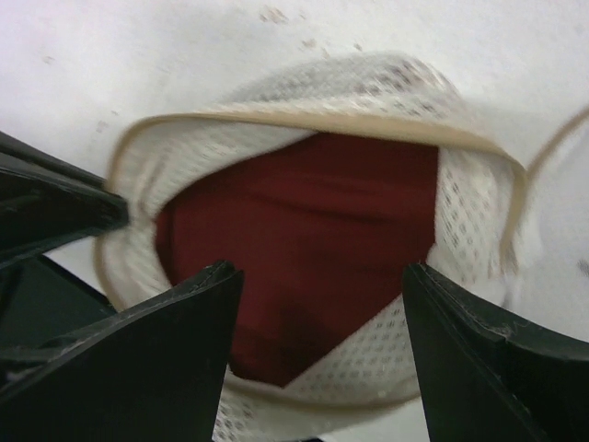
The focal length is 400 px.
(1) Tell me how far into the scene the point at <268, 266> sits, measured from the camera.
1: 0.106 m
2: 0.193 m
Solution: 2
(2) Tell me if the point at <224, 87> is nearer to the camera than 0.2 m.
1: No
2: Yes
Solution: 1
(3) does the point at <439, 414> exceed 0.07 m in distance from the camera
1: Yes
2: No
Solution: 1
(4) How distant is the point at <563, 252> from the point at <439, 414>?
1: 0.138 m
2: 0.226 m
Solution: 1
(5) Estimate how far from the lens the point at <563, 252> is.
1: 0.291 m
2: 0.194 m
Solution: 2
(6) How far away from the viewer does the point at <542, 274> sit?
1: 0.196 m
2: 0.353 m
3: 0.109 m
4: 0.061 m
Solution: 1
